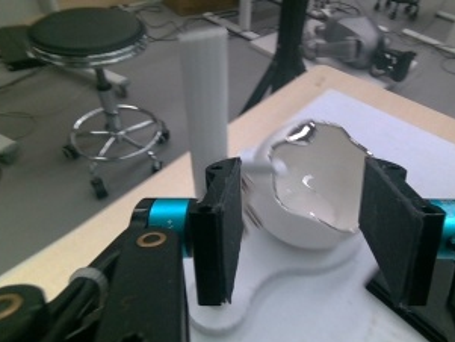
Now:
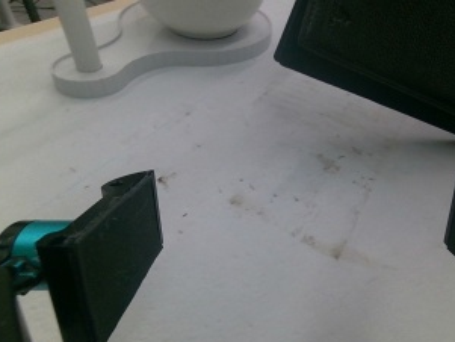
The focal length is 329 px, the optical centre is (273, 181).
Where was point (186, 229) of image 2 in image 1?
out of view
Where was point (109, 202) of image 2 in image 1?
on the gripper
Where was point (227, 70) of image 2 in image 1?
[333, 280]
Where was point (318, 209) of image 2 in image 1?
out of view
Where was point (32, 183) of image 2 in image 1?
out of view
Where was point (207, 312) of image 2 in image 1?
out of view
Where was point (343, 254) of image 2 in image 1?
out of view
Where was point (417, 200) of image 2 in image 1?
out of view
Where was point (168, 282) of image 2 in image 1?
out of view
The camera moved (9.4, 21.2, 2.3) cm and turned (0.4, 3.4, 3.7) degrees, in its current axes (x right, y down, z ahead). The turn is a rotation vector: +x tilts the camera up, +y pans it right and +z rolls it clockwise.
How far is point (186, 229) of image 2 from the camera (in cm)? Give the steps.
Match in image 1: out of view, so can't triangulate
Estimated depth ≈ 18.8 cm
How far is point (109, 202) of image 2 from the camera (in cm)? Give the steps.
Match in image 1: it moves with the camera, so can't triangulate
Estimated depth ≈ 8.0 cm
